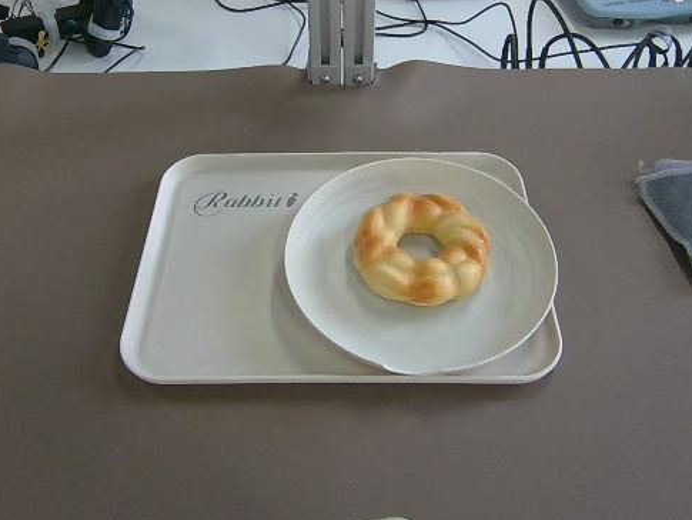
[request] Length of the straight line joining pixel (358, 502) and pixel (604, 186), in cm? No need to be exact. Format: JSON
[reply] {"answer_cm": 34}
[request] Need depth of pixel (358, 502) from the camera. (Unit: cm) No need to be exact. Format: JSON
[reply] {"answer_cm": 41}
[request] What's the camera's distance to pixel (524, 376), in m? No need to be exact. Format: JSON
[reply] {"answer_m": 0.45}
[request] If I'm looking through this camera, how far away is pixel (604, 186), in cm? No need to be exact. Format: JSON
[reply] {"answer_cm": 57}
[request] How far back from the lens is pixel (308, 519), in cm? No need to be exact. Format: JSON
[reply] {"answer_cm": 40}
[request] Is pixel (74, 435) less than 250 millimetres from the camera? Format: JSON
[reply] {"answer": false}
